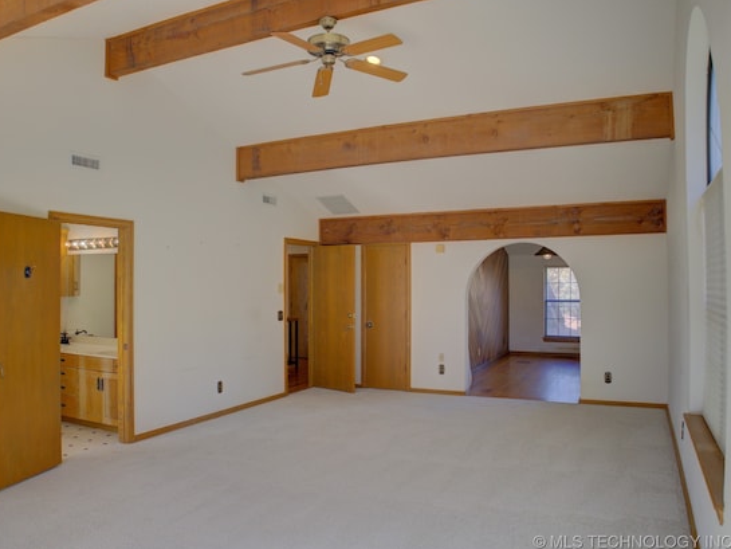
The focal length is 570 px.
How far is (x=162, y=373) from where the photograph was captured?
534cm

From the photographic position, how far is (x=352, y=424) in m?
5.72

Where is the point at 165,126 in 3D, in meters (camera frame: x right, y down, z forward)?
(-1.94, -1.43, 5.42)

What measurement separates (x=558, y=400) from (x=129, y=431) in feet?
16.3

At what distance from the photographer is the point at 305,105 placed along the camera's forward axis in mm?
5309

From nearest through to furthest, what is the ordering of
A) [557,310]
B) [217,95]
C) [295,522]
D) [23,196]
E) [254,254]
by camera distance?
[295,522] < [23,196] < [217,95] < [254,254] < [557,310]

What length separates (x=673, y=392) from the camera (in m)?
5.28

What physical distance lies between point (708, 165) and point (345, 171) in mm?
4033

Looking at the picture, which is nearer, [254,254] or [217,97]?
[217,97]

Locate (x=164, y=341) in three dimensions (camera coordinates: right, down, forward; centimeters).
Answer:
(-194, 64, 537)

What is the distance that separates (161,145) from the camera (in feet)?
17.6

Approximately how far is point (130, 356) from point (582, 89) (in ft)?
14.6

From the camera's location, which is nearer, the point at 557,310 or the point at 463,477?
the point at 463,477

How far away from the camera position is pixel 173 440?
16.6ft

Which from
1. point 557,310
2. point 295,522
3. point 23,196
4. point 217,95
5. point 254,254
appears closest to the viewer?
point 295,522

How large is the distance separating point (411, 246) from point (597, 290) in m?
2.37

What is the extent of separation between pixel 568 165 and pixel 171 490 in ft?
15.4

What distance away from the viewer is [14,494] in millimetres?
3743

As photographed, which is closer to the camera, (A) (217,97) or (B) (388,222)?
(A) (217,97)

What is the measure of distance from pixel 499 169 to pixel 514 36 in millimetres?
2183

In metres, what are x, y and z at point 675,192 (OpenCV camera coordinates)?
(2.51, -0.66, 4.66)

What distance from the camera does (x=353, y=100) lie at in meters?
5.09

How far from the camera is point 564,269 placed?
37.0 ft
